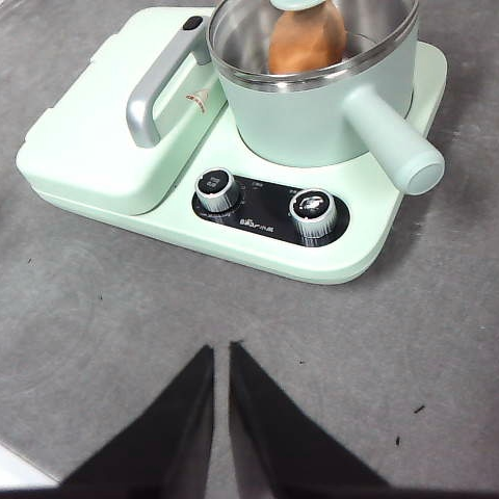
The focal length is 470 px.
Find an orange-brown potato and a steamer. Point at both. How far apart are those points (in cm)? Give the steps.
Orange-brown potato: pixel (306, 43), depth ≈ 35.3 cm
Steamer: pixel (314, 115), depth ≈ 33.9 cm
Difference across the image ≈ 5.8 cm
Depth difference = 35.3 - 33.9 = 1.4 cm
Straight-line distance = √(difference across the image² + depth difference²) = √(5.8² + 1.4²) = 6.0 cm
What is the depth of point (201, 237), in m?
0.386
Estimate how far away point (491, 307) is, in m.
0.340
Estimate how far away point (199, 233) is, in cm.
38.8
